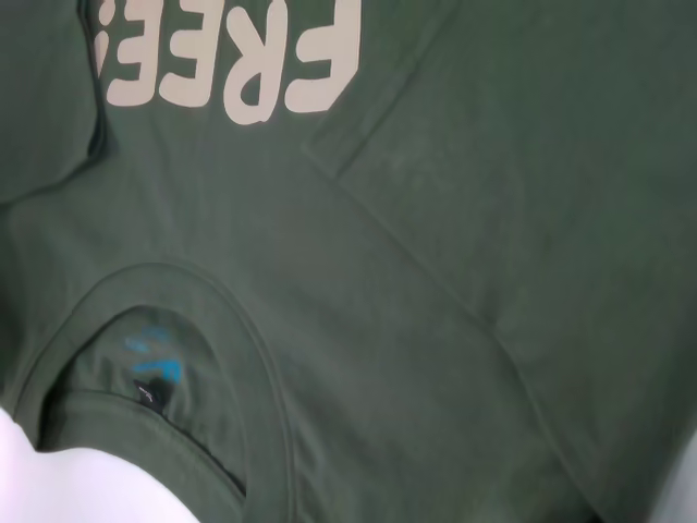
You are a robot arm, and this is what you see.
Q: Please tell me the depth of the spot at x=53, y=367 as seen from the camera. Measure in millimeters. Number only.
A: 336
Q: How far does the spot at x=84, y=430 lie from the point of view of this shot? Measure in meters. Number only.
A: 0.326
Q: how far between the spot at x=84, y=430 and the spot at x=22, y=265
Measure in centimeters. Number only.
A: 10.2
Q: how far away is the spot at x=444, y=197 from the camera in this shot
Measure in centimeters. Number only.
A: 22.1
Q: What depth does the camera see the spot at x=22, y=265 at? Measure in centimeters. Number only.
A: 36.4
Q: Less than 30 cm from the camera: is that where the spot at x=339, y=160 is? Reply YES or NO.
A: YES
